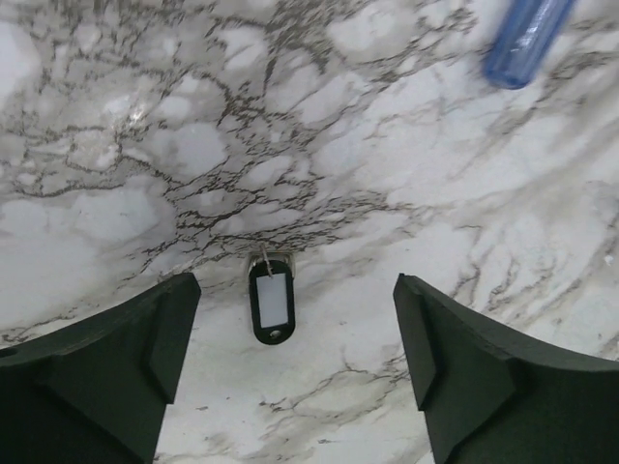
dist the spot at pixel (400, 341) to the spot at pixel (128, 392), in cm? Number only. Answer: 16.7
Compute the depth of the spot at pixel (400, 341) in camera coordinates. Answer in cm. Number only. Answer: 22.6
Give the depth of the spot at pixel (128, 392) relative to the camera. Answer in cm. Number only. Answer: 9.4
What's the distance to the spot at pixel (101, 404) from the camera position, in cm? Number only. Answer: 8.3
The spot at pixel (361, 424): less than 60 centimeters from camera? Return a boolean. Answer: true
